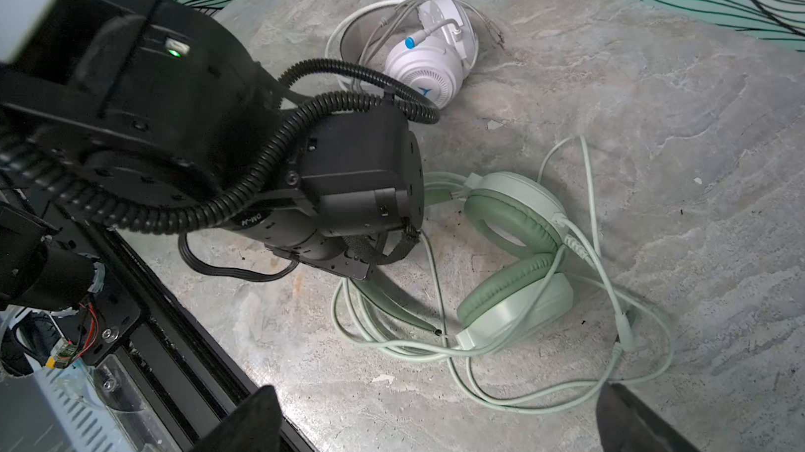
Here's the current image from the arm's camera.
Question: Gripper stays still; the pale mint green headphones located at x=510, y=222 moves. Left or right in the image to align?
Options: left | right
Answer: left

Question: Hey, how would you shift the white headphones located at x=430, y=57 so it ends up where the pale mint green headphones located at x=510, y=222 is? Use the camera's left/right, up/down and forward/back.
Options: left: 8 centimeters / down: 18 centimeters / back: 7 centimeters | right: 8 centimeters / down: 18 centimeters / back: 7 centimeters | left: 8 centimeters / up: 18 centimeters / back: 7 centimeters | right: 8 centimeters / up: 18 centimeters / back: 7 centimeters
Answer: right: 8 centimeters / down: 18 centimeters / back: 7 centimeters

